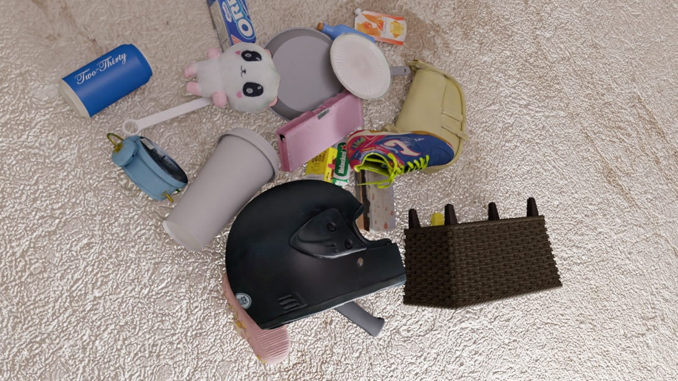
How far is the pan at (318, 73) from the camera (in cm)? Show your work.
Opposite edges: (275, 112), (405, 67)
Actual span across the line of sight ≈ 29.3 cm
Apparent span = √((405 − 275)² + (112 − 67)²) = 138 px
Focal length ≈ 570 px
Depth = focal length × actual span ÷ apparent span = 570 × 29.3 ÷ 138 = 121.0 cm
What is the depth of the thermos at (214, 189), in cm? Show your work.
Opposite edges: (168, 234), (265, 139)
Actual span across the line of sight ≈ 24.6 cm
Apparent span = √((265 − 168)² + (234 − 139)²) = 136 px
Depth = focal length × actual span ÷ apparent span = 570 × 24.6 ÷ 136 = 103.1 cm
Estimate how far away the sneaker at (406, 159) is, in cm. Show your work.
Opposite edges: (347, 153), (454, 157)
Actual span across the line of sight ≈ 22.3 cm
Apparent span = √((454 − 347)² + (157 − 153)²) = 107 px
Depth = focal length × actual span ÷ apparent span = 570 × 22.3 ÷ 107 = 118.8 cm
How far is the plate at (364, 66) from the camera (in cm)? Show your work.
Opposite edges: (360, 36), (360, 98)
Actual span across the line of sight ≈ 13.1 cm
Apparent span = 98 − 36 = 62 px
Depth = focal length × actual span ÷ apparent span = 570 × 13.1 ÷ 62 = 120.4 cm
